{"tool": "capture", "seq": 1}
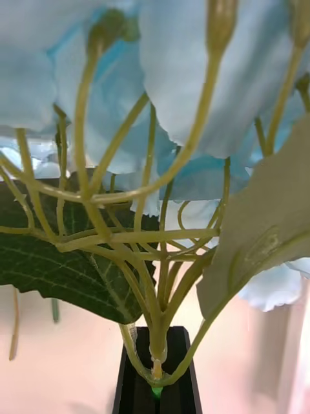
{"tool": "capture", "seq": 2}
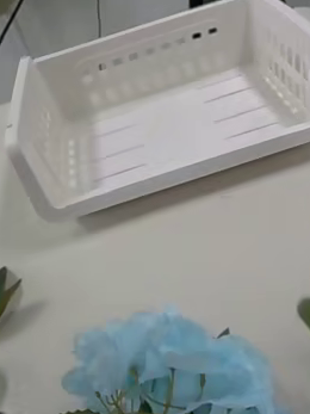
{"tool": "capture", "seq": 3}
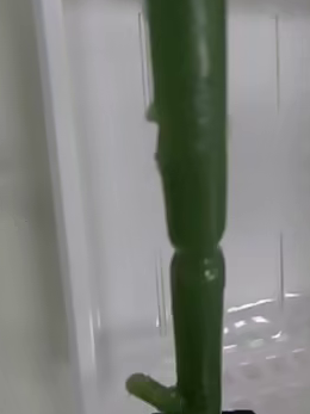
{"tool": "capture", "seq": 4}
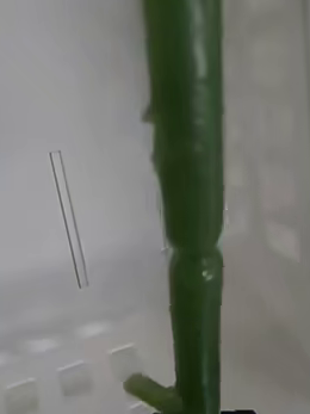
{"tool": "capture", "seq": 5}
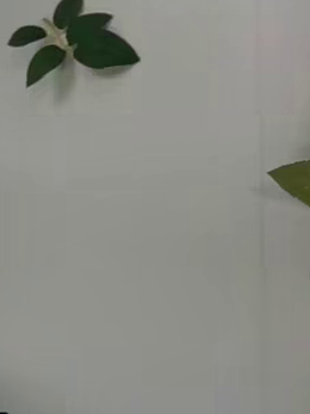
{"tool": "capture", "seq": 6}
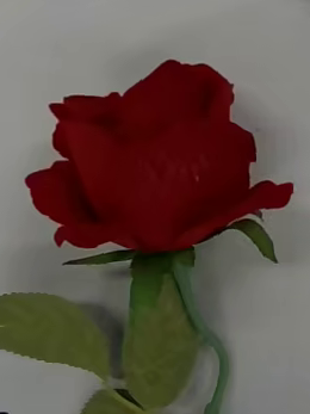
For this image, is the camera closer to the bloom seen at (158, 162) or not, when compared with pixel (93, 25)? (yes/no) yes
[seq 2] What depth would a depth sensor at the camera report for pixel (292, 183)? 50.9 centimeters
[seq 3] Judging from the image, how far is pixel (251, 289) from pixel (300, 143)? 13.1 centimeters
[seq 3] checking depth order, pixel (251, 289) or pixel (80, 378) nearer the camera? pixel (80, 378)
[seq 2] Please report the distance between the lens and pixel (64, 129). 69.3 centimeters
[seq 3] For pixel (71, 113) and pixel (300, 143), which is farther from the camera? pixel (300, 143)
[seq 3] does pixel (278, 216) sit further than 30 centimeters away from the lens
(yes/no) yes
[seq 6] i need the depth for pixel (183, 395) 21.1 centimeters
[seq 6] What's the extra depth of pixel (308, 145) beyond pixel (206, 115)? 4.6 centimeters
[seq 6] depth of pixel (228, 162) 15.2 centimeters
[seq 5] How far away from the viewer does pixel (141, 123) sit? 46.2 centimeters
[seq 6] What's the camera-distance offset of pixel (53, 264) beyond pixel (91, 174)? 6.3 centimeters
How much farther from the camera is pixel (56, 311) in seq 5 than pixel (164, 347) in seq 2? 21.0 centimeters
